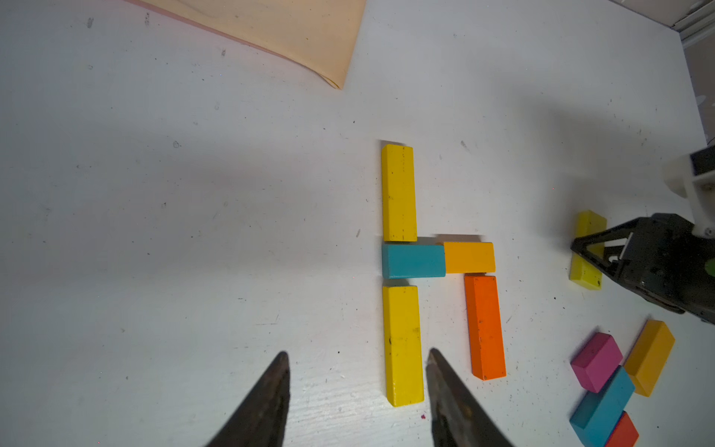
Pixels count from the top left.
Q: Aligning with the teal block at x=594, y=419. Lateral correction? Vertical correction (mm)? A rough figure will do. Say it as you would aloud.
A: right by two hundred fifty-two millimetres; down by two hundred eight millimetres
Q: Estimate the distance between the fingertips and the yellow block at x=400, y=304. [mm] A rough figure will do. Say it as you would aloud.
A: one hundred thirty-five millimetres
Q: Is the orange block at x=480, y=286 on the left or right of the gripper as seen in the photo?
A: right
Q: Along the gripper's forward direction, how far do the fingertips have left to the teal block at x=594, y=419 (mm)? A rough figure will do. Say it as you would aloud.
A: eighty-three millimetres
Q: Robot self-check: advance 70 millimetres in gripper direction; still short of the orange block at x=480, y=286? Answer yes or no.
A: yes
